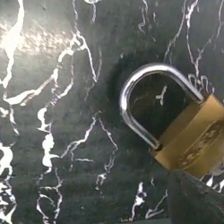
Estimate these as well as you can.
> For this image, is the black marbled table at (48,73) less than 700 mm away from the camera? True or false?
true
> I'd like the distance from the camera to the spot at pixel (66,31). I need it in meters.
Close to 0.267 m.
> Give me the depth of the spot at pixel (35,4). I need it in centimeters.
It's about 25.1 cm away.
